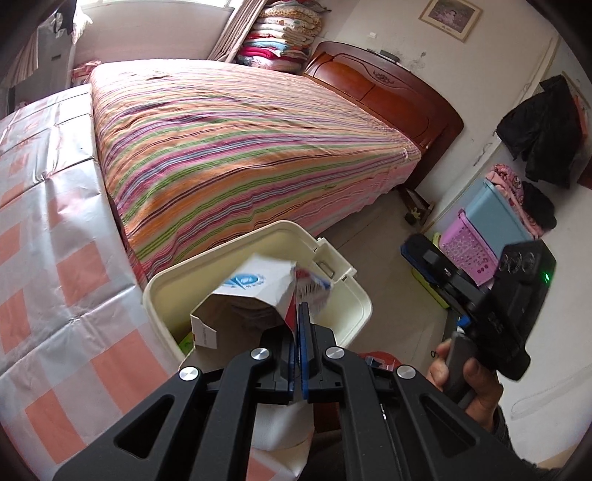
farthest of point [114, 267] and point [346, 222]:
point [346, 222]
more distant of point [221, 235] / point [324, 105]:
point [324, 105]
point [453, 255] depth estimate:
994 mm
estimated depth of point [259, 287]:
98 mm
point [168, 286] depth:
190 mm
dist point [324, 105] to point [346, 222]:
700 mm
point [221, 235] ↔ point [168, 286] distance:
186 mm
